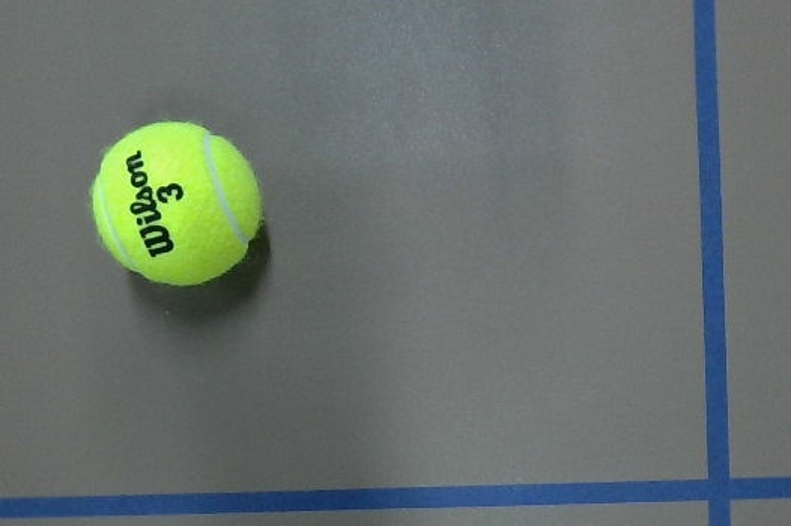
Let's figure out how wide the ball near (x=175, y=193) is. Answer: Roughly 0.065 metres.
